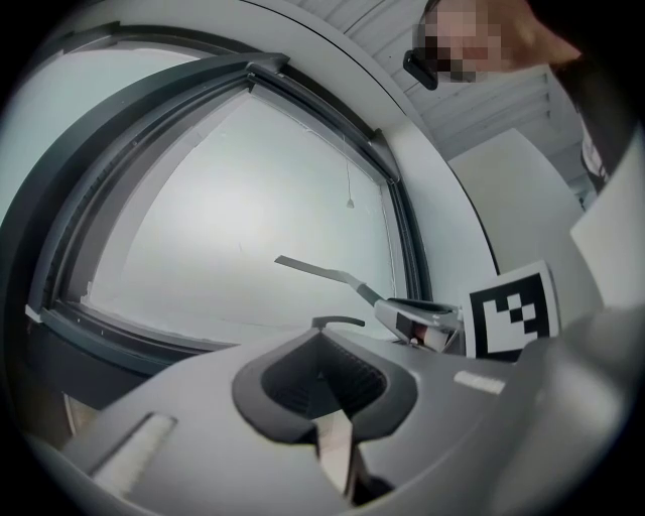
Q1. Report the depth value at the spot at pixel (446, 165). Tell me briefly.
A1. About 20.8 inches from the camera.

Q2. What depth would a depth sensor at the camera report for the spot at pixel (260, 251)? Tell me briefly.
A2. Approximately 10.4 inches.

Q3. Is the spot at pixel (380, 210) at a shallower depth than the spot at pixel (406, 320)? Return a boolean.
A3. false

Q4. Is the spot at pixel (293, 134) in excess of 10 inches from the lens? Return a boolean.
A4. true

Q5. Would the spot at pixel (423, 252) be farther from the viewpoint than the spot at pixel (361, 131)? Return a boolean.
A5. false

